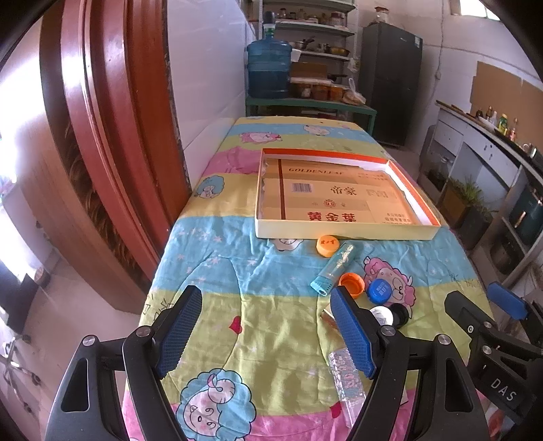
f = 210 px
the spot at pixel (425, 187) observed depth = 1342 mm.
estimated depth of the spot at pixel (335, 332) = 189 mm.
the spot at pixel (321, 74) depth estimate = 1026 mm.
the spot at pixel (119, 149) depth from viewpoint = 214 mm.
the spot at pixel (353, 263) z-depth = 250 mm.
